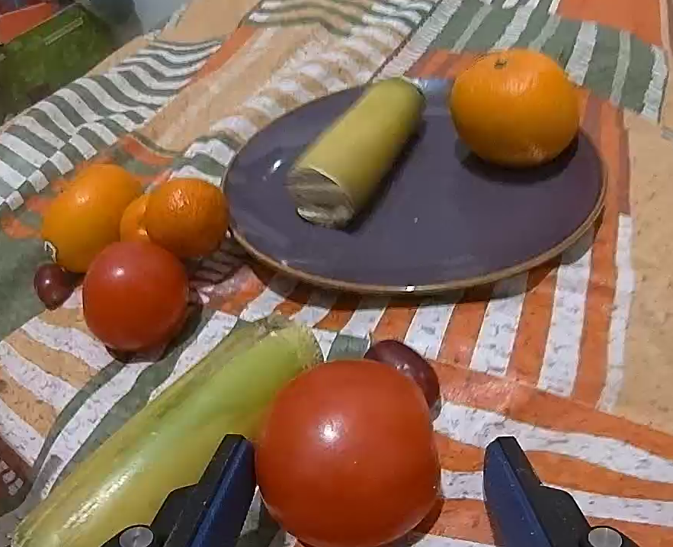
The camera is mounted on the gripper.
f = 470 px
At what distance from the camera does pixel [239, 236] appear (m)?
0.203
Can you tell how far pixel [102, 307] is from the camera (m)?
0.168
I'd like the distance from the camera to pixel [517, 464]. In m, please.
0.092
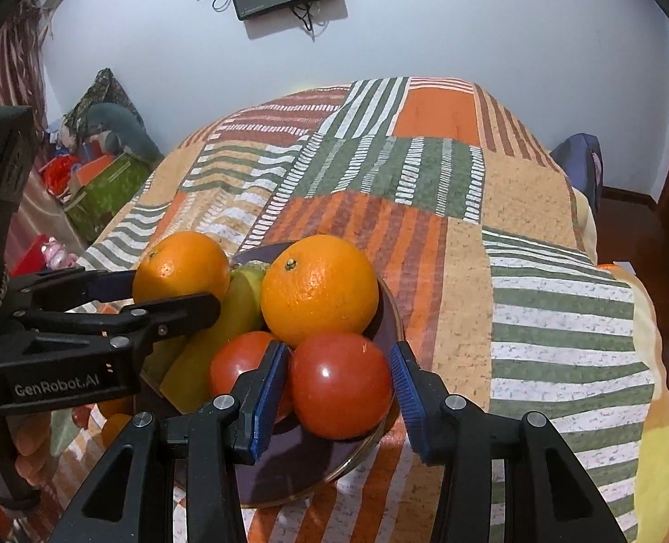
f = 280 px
At what distance from the camera does pixel [435, 223] appear (m)?
0.246
Can you tell how far pixel [458, 442] is from the camera (m)?
0.055
I'd like the distance from the camera to pixel [532, 180]. In m, please.
0.249
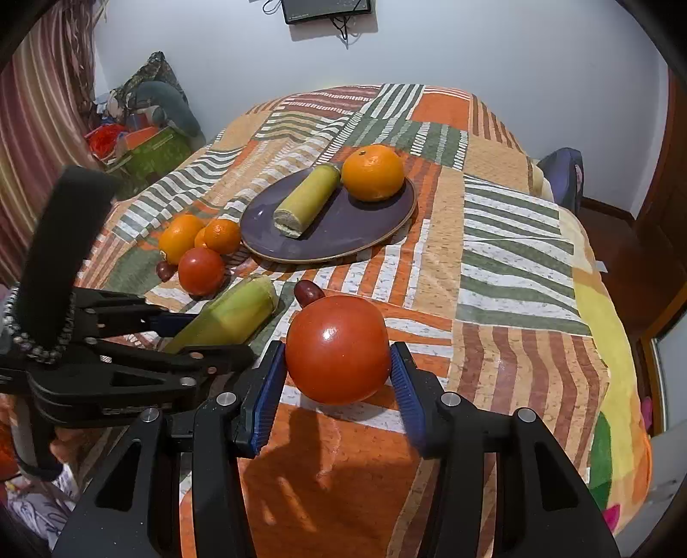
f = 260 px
At what distance from the camera does pixel [306, 246] appear (m)?
0.247
Can you tell how far pixel [391, 68] is from the camera (m)?
0.922
I'd like the distance from the camera to pixel [382, 356]. In m, please.
0.104
